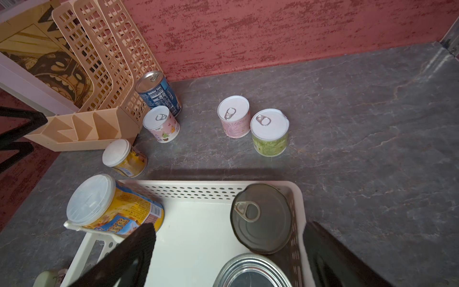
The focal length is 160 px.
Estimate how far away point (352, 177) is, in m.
0.291
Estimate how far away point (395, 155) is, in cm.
29.3
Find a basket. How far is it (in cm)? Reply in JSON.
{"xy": [196, 244], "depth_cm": 29.2}
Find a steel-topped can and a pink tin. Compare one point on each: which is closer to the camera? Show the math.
Steel-topped can: at (153, 89), depth ≈ 41.2 cm
Pink tin: at (233, 112), depth ≈ 36.7 cm
Comparison: 36.7 < 41.2
Closer to the camera: pink tin
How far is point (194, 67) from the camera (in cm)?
59.9
